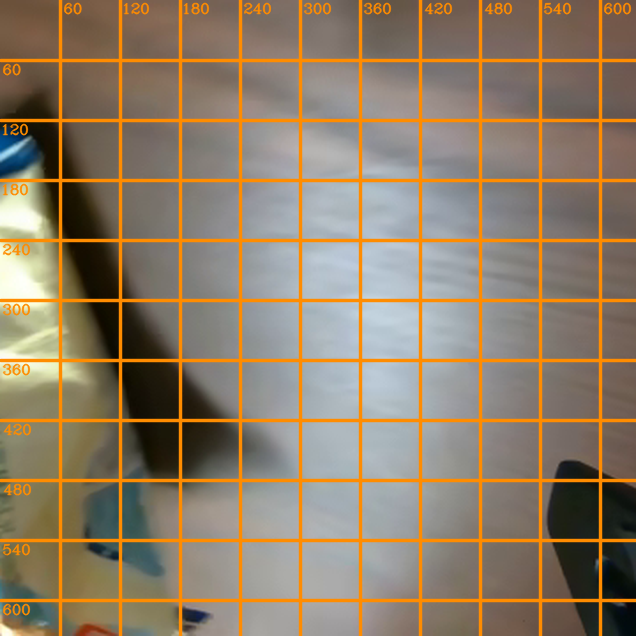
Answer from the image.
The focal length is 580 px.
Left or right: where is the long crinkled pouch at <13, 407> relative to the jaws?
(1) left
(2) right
(1)
